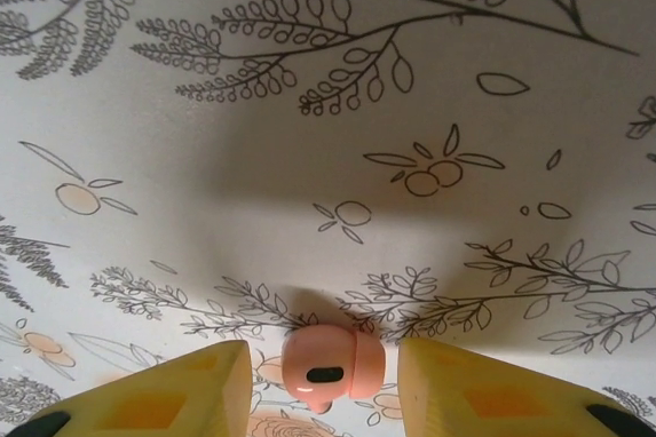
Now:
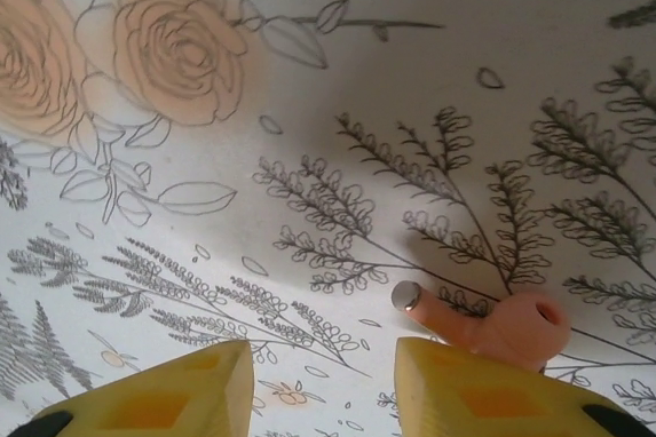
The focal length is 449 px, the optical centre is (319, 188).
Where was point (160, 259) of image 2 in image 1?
out of view
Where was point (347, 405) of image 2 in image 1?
[554, 160]
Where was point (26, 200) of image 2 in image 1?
out of view
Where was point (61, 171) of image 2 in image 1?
out of view
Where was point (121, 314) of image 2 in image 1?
[75, 65]
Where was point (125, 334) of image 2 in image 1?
[90, 124]
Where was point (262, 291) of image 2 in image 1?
out of view
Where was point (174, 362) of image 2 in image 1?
on the gripper
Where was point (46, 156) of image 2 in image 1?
out of view
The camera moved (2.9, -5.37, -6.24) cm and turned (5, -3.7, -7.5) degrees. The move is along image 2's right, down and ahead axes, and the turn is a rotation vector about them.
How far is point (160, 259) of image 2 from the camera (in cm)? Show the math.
Match in image 1: out of view, so can't triangulate
Depth ≈ 11.2 cm
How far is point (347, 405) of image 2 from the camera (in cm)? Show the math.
Match in image 1: (554, 160)
Lens distortion: small
Without the rotation = (554, 160) rotated by (-5, 3.7, 7.5) degrees = (592, 233)
Disparity in x = 592 - 347 = 245 px
Pixels from centre = 592 - 319 = 273 px
Depth = (focal length * move right - pixels from centre * move ahead) / disparity = (449 * 2.9 - 273 * (-6.24)) / 245 = (1302.1 - (-1703.52)) / 245 = 3005.62 / 245 = 12.3 cm
